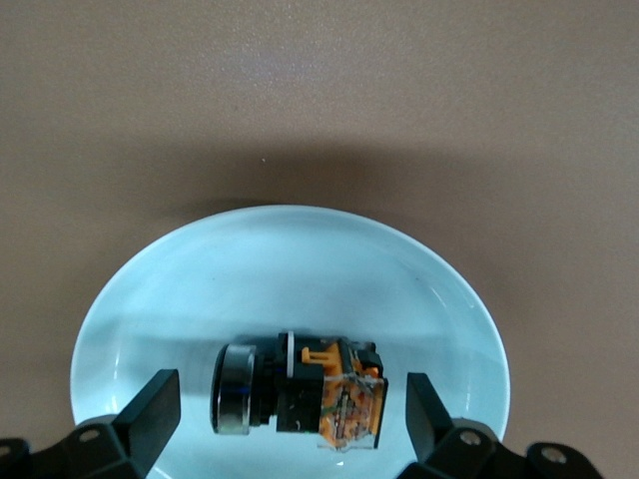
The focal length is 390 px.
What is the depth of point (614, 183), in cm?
15.5
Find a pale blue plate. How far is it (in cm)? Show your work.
Pixel: (236, 274)
Edges: (77, 342), (500, 342)
Apparent span = 500 - 77 = 423 px
Actual span ≈ 16.8 cm
Depth = focal length × actual span / apparent span = 390 × 16.8 / 423 = 15.5 cm
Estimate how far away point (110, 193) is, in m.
0.154
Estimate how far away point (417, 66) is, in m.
0.142
